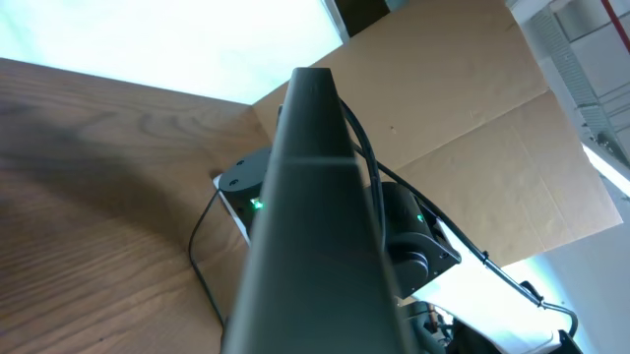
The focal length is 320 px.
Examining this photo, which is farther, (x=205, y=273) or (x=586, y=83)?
(x=586, y=83)

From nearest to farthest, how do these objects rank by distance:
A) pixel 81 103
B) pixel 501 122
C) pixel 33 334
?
pixel 33 334
pixel 81 103
pixel 501 122

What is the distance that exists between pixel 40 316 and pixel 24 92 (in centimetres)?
26.3

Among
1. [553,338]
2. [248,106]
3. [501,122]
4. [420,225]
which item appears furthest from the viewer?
[248,106]

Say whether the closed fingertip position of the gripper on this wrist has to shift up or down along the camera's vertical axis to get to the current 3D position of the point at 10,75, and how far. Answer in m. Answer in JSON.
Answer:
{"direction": "up", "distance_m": 0.155}

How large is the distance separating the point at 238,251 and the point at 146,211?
0.670 feet

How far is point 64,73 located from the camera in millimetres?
446

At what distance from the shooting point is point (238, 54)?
2.281 feet

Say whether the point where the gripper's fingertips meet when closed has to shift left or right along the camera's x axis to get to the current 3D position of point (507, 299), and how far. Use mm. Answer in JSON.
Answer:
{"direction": "right", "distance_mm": 171}

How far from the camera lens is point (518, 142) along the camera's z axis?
87.2 centimetres

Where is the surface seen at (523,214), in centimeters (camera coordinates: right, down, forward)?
(58.0, 10.6, 89.7)

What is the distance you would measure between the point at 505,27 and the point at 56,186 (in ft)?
3.289

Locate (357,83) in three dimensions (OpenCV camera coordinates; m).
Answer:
(0.121, -0.286, 0.967)

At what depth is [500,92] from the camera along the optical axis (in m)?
0.861

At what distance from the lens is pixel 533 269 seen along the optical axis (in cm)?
305.5

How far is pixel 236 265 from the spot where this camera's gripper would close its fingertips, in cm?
52.7

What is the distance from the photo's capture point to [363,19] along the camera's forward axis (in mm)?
948

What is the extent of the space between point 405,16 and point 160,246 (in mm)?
854

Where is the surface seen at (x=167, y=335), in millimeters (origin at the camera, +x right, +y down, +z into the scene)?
(-185, 196, 391)

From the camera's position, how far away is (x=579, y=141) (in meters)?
0.836

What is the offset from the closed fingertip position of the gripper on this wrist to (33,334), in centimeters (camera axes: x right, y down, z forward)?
(-24.8, 10.4, 18.3)

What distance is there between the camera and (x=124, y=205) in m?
0.429

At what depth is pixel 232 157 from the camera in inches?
30.87

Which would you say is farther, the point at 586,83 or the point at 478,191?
the point at 586,83

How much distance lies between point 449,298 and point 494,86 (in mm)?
780

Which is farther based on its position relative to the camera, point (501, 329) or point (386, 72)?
point (386, 72)

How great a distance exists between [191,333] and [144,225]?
0.526 ft
